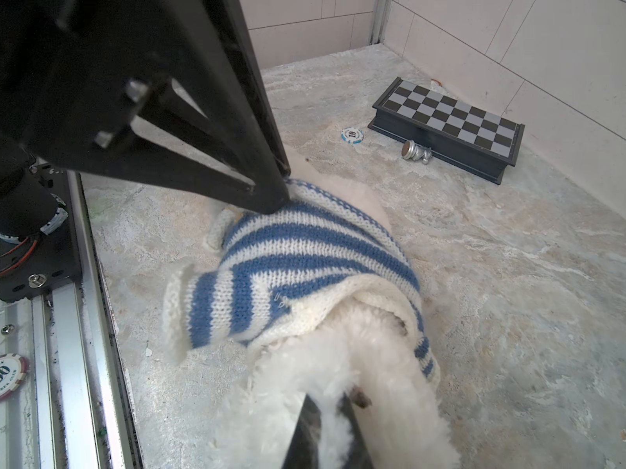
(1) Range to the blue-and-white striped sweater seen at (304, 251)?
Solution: approx. 4.7 in
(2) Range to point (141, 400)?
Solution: approx. 9.7 in
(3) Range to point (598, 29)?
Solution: approx. 16.1 in
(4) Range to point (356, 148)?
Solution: approx. 18.6 in
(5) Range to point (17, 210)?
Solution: approx. 11.8 in
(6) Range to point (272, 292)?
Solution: approx. 4.5 in
